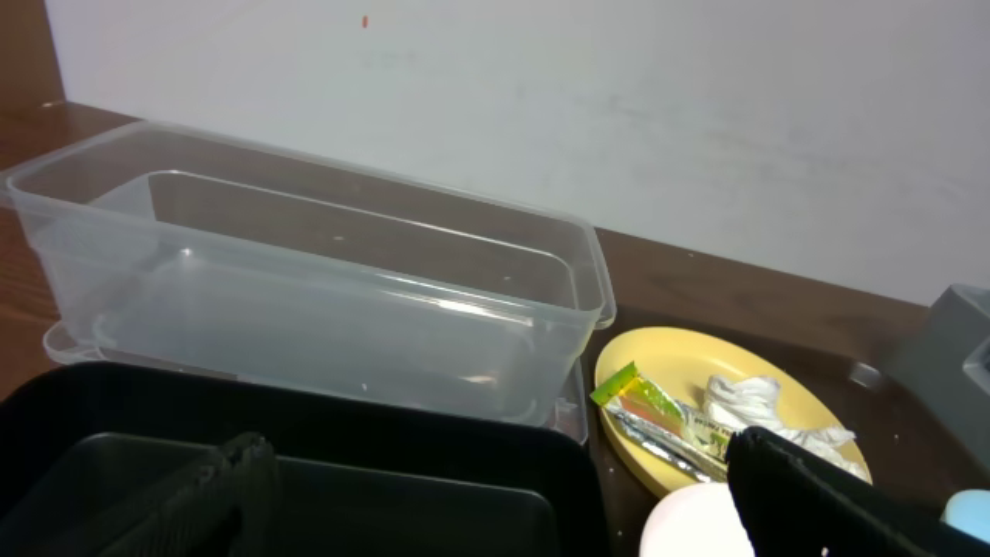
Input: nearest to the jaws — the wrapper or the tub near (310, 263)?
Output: the tub
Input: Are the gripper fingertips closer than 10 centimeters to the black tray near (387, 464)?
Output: no
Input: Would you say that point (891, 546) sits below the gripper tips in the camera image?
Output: yes
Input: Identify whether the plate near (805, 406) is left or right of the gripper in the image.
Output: right
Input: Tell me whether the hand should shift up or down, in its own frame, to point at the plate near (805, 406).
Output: down
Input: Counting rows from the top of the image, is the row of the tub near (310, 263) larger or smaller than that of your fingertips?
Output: smaller
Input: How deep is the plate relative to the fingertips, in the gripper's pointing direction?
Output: 22.3 centimeters
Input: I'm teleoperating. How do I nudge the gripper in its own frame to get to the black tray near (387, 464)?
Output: left 6.0 centimeters, then down 13.6 centimeters, then forward 12.8 centimeters
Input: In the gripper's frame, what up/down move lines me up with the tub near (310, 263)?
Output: down 3.1 centimeters
